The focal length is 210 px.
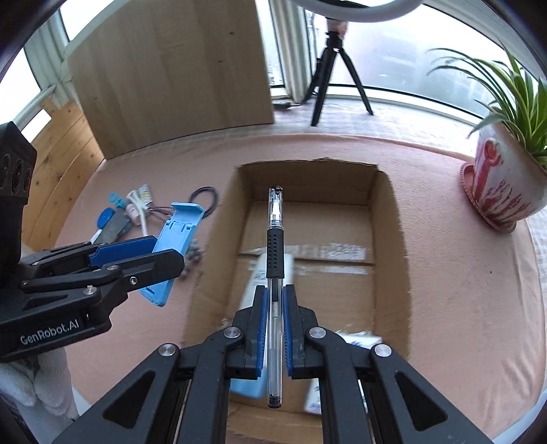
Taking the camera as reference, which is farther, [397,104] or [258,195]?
[397,104]

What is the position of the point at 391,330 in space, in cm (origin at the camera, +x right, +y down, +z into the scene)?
(9.8, 7.9, 14.5)

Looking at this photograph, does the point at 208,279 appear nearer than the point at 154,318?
Yes

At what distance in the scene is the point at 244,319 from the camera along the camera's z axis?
0.092 meters

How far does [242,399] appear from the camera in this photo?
162 millimetres

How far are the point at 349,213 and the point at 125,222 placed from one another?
0.344 metres

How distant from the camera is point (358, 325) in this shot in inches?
7.26

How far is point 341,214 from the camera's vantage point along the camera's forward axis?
246 mm

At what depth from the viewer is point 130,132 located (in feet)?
1.355

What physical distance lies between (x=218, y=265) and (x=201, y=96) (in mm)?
360

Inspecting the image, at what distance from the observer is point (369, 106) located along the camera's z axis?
34.9 centimetres

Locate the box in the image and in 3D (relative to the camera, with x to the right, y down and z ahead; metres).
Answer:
(390, 218), at (0.111, -0.017, 0.181)

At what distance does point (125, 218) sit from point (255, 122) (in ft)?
1.016

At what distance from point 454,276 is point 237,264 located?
0.878 ft

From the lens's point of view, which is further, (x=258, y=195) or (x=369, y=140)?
(x=369, y=140)

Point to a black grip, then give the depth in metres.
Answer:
(275, 246), 0.128 metres

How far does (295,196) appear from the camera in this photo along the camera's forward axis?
25.9 cm

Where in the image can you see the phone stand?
(174, 246)

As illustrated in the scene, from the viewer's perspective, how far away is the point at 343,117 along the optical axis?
1.205ft

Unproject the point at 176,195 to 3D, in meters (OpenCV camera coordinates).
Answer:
(-0.163, -0.069, 0.320)
